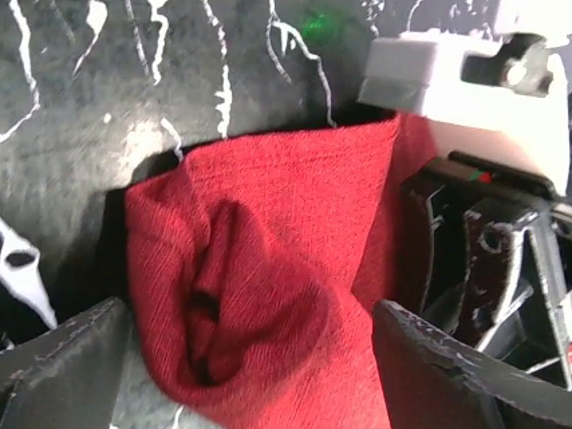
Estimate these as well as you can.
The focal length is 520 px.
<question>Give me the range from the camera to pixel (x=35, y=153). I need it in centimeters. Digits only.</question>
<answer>12.8</answer>
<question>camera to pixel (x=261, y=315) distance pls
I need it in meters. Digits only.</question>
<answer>0.151</answer>
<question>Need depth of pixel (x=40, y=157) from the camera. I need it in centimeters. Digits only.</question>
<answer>12.9</answer>
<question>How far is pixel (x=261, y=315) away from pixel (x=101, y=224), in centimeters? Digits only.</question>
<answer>5.2</answer>
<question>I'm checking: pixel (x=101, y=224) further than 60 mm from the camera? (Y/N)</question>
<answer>Y</answer>
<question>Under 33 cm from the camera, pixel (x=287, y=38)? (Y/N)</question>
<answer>Y</answer>
